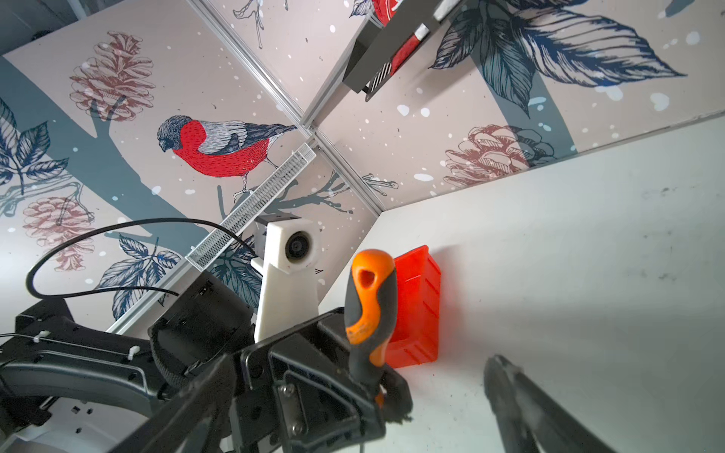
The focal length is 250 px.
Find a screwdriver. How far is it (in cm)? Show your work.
Pixel: (371, 298)
Edge pixels: (363, 386), (376, 250)
Span in pixels = √((376 - 363)² + (386 - 250)²) = 137 px
Real span ≈ 6.6 cm
Depth = focal length · real span / span in pixels = 250 · 6.6 / 137 = 12.0 cm
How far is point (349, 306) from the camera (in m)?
0.118
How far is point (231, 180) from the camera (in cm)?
78.4
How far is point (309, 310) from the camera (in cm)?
19.6
